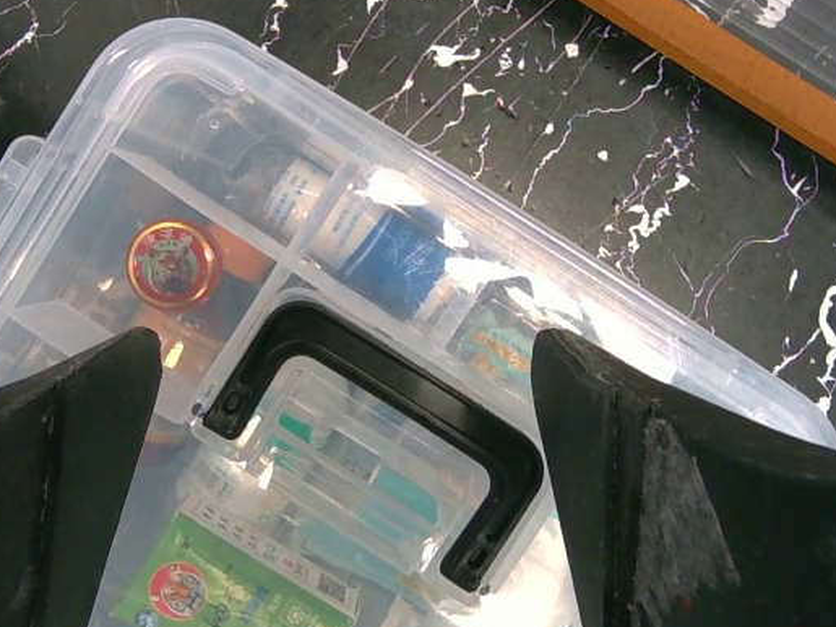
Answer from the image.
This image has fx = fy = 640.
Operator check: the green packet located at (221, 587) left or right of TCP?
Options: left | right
left
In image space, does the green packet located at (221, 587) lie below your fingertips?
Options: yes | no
yes
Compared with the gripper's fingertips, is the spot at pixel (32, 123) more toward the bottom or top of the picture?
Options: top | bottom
top
